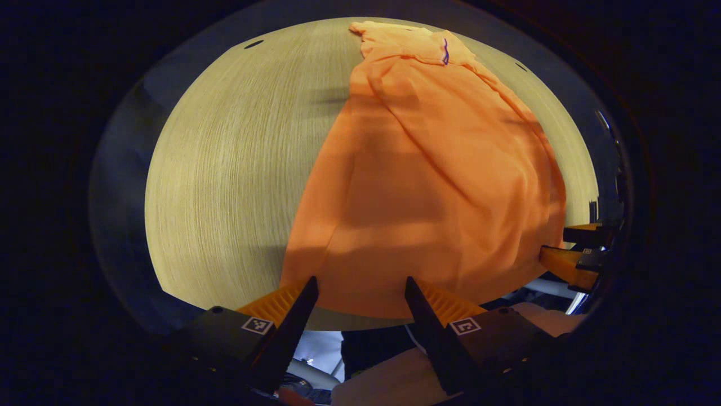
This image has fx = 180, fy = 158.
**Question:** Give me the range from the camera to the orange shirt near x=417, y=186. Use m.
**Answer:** Close to 0.155 m.

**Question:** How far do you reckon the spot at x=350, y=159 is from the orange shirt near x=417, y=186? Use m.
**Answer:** Best guess: 0.068 m.

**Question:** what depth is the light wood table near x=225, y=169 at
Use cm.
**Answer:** It's about 15.9 cm away.

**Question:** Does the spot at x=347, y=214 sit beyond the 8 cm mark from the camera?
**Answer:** yes

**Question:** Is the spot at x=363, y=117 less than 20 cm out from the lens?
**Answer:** yes

